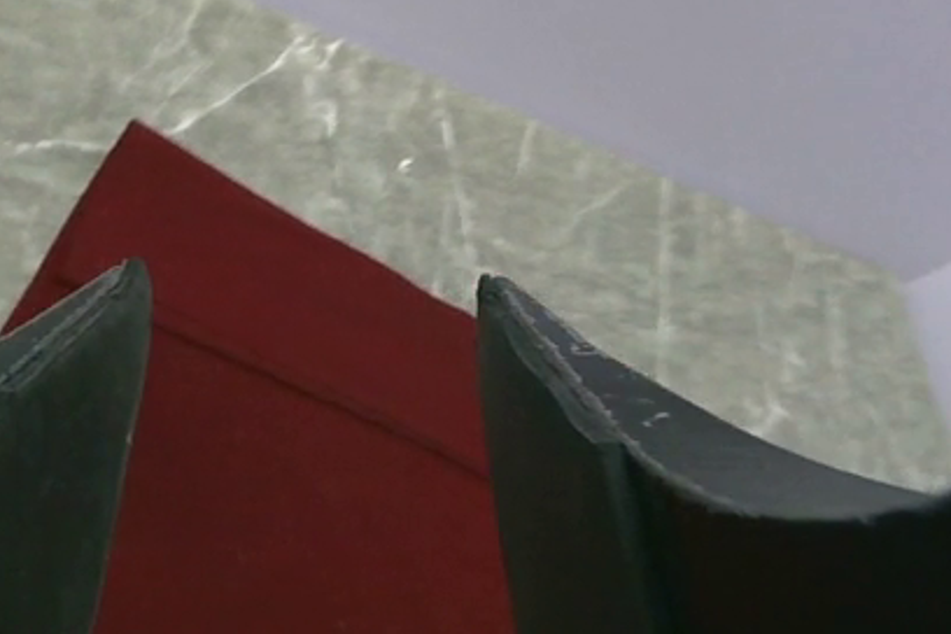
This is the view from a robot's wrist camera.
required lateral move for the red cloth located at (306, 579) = left
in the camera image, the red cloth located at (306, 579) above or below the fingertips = below
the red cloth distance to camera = 44.2 centimetres
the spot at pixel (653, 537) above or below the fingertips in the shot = below
